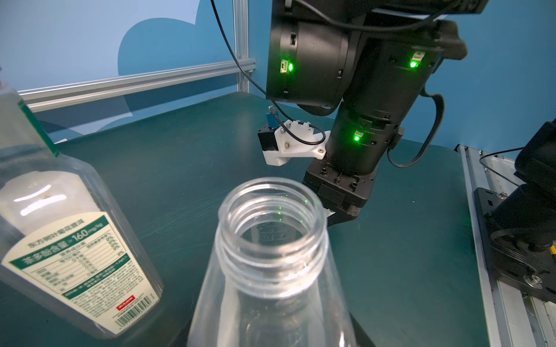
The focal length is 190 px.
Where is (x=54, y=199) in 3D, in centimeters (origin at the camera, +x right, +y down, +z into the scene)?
(-11.0, 0.4, 9.7)

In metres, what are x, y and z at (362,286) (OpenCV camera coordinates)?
(0.097, 0.100, 0.214)

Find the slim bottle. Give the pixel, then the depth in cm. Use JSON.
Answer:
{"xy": [74, 254], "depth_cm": 10.9}

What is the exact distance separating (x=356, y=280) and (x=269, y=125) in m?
0.196

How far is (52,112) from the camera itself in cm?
37.7

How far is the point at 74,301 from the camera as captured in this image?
4.80 inches

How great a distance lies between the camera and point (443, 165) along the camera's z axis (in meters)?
0.414

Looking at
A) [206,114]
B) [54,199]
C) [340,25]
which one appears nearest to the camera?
[54,199]

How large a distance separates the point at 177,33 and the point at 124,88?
19.7 cm

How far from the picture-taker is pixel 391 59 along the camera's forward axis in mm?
130

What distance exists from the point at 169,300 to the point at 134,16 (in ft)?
1.775

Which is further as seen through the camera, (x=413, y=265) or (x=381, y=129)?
(x=413, y=265)

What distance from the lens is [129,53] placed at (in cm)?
43.7

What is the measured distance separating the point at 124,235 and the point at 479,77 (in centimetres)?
64.7

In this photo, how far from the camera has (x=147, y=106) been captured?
0.504 m

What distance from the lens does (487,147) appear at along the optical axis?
45.4 cm

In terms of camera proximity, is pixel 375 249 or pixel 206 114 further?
pixel 206 114

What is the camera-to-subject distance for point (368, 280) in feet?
0.717
